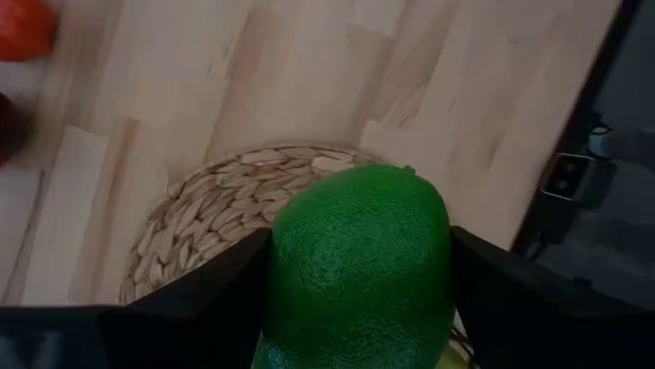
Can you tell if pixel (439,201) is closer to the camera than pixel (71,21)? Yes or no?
yes
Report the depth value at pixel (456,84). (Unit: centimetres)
33.1cm
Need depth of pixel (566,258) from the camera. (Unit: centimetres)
34.6cm
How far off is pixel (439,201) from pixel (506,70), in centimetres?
29.7cm
